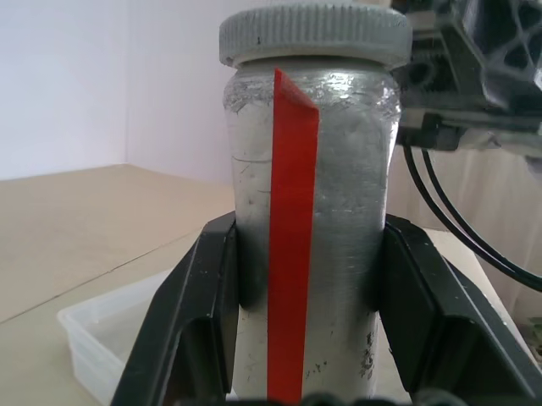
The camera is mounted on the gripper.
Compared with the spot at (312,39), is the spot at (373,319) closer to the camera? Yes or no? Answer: no
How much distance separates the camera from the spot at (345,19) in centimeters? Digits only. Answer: 6
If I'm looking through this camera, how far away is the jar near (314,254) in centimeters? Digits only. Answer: 7
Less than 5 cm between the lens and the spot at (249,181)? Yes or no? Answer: no
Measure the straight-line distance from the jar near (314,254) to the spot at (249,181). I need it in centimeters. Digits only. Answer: 2
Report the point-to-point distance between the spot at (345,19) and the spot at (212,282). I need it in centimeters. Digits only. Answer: 6
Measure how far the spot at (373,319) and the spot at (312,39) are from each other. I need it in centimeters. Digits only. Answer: 7
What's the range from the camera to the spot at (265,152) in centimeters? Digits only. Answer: 7
